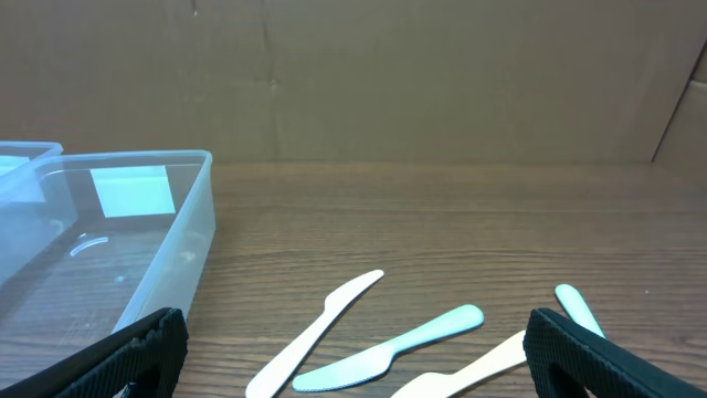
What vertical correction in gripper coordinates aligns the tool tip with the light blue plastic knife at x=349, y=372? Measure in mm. down: 165
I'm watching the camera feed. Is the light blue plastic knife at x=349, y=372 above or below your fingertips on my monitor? below
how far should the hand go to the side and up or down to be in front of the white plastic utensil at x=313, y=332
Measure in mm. left: 33 / down: 162
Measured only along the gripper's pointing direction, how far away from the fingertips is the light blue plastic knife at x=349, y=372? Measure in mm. 123
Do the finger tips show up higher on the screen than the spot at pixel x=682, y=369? yes
